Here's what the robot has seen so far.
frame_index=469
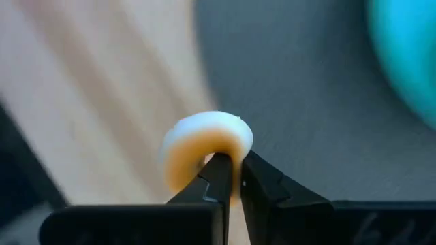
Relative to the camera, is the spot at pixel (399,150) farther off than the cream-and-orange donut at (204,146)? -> yes
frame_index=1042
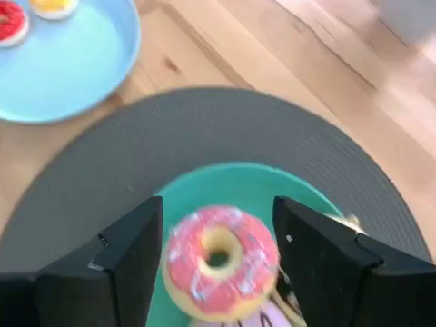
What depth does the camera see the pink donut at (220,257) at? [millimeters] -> 220 millimetres
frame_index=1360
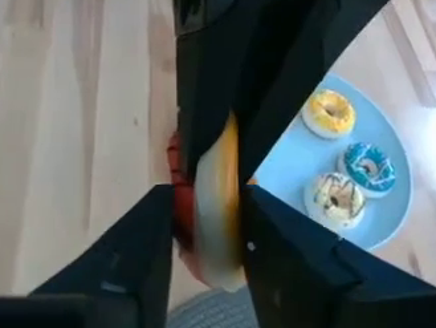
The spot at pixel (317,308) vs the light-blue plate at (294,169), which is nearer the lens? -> the spot at pixel (317,308)
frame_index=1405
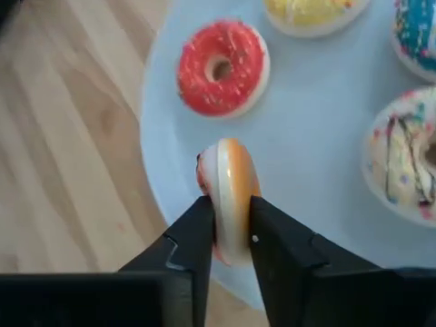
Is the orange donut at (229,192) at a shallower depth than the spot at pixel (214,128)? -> yes
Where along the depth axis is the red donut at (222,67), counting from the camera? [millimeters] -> 146 millimetres
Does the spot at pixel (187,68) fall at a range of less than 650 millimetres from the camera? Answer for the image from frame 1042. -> yes
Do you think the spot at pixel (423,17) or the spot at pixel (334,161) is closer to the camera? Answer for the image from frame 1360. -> the spot at pixel (334,161)
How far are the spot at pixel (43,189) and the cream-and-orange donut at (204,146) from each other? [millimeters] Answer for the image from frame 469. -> 192 millimetres
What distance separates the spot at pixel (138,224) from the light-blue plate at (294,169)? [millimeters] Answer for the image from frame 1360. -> 303 millimetres
